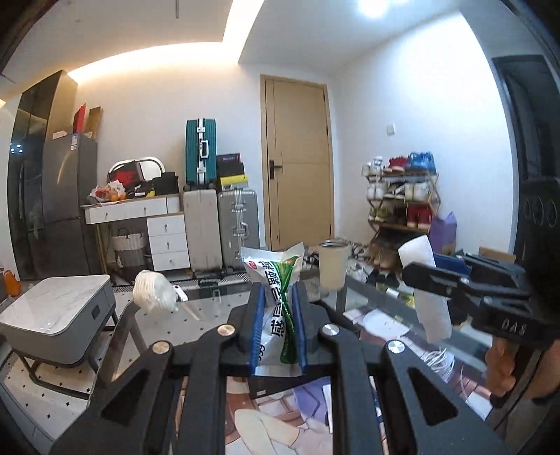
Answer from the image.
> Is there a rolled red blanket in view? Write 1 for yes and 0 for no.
0
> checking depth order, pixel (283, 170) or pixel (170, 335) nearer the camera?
Pixel (170, 335).
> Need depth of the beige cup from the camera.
Approx. 52.6 centimetres.
